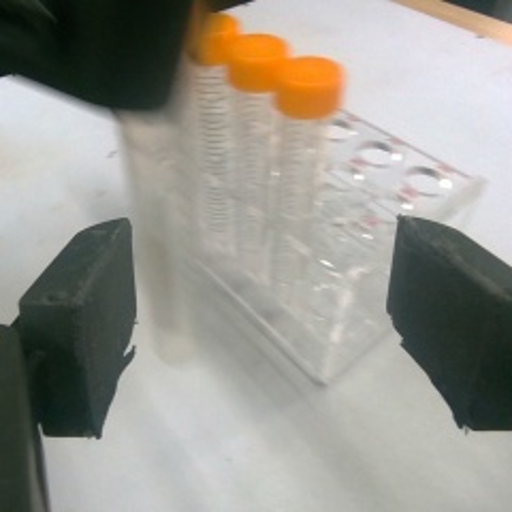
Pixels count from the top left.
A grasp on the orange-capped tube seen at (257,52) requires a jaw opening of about 1.6 centimetres.
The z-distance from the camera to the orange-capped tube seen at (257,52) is 14.5 centimetres.
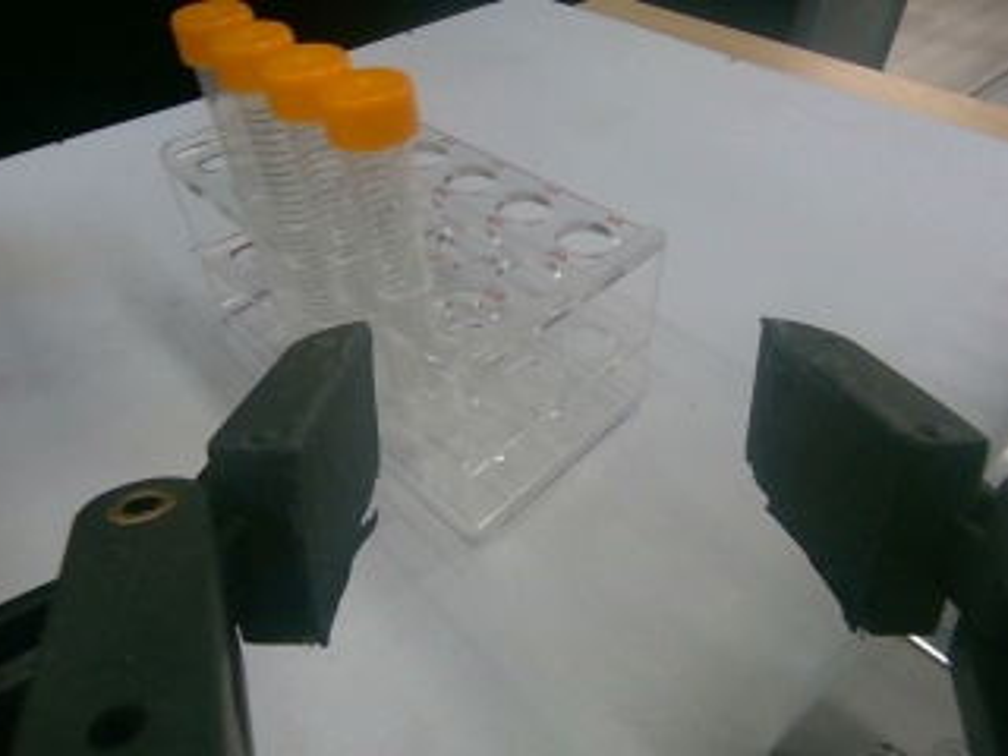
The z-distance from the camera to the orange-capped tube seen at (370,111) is 14.1 centimetres.
